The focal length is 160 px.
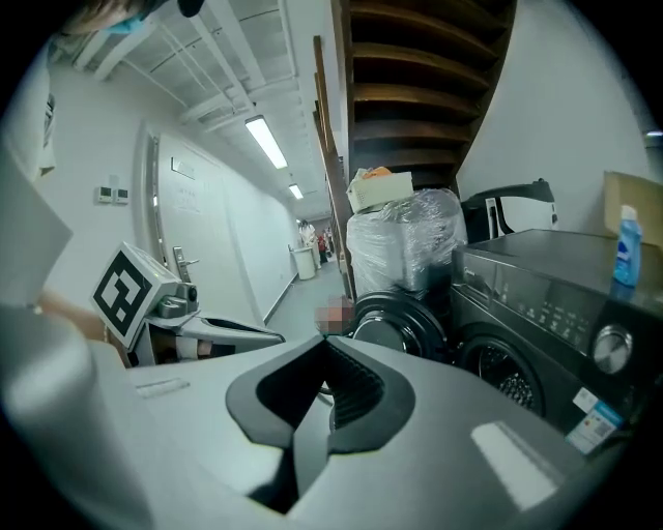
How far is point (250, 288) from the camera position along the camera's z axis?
1.698 m

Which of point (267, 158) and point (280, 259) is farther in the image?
point (280, 259)

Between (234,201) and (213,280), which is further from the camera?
(234,201)

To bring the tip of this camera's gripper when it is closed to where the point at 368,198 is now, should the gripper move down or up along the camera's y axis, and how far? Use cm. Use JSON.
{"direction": "up", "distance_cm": 37.4}

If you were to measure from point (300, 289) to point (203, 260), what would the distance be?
211.1 cm

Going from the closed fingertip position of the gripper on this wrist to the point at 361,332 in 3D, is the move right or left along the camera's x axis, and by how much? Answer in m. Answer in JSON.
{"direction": "right", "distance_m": 0.139}

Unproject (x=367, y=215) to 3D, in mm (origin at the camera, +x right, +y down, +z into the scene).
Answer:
(181, -227, 728)

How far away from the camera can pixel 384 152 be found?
1088 mm

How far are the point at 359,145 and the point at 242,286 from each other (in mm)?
1712

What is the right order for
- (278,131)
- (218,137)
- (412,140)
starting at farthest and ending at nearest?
1. (278,131)
2. (218,137)
3. (412,140)

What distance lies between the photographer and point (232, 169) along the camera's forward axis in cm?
164.2

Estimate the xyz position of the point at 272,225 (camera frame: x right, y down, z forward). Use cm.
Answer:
(-110.2, -73.0, 290.0)

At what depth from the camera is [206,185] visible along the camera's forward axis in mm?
1153

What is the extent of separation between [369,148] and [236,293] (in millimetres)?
1768

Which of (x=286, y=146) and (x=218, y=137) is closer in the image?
(x=218, y=137)

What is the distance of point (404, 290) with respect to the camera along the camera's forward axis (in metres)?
0.648

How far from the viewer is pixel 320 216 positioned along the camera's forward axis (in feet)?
14.233

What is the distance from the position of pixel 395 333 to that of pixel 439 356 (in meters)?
0.207

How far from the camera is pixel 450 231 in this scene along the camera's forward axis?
570 mm

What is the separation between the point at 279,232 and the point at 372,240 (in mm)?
2847

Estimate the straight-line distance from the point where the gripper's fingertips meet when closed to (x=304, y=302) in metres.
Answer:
2.388

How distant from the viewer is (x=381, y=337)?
0.549m

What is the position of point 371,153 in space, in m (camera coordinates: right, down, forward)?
(0.333, -0.874, 1.086)

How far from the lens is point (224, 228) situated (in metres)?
1.397

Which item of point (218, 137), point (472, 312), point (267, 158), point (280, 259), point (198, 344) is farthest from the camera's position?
point (280, 259)

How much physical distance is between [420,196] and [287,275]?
2994mm

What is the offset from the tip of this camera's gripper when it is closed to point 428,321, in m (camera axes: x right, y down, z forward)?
(0.348, 0.151, 0.366)
